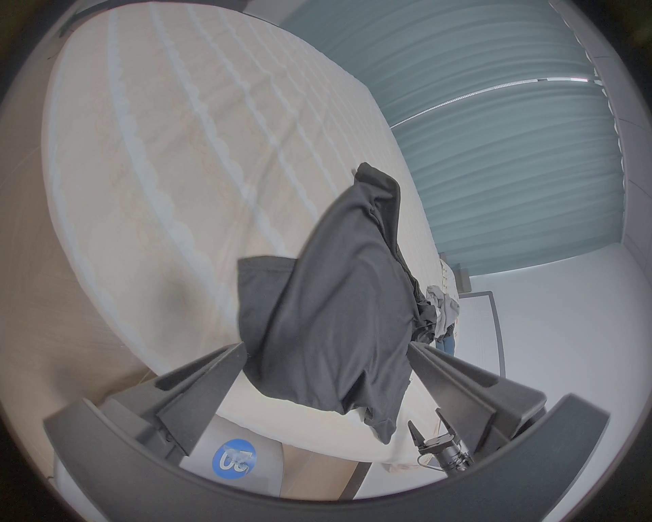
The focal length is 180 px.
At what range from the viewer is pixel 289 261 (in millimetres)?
174

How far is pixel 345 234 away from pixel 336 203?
4.7 cm

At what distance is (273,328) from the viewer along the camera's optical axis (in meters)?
0.145

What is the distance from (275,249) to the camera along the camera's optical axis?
0.170 metres

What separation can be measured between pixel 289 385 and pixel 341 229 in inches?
7.91

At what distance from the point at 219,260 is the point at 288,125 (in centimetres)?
21.4

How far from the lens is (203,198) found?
12.3cm

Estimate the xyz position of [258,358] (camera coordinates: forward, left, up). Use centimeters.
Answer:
(13.1, 5.6, -8.3)

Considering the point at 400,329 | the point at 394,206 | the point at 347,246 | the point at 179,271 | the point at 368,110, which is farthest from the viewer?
the point at 368,110

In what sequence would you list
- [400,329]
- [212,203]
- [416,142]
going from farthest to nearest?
[416,142], [400,329], [212,203]

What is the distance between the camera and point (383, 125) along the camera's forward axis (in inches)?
32.07

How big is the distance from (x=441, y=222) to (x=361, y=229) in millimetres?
1617

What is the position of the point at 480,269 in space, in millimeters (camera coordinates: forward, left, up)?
(1541, -1712, -105)

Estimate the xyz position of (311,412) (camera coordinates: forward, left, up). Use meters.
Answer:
(0.163, 0.015, -0.176)

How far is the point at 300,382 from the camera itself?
156mm

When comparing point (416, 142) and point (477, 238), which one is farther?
point (477, 238)

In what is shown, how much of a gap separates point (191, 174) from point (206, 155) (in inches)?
1.04

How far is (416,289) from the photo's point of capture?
486 millimetres

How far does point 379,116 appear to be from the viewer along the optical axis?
823mm

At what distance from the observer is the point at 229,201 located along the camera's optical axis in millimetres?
141

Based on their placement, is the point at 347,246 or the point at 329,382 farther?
the point at 347,246

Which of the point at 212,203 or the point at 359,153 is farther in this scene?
the point at 359,153

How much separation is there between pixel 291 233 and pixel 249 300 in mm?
85
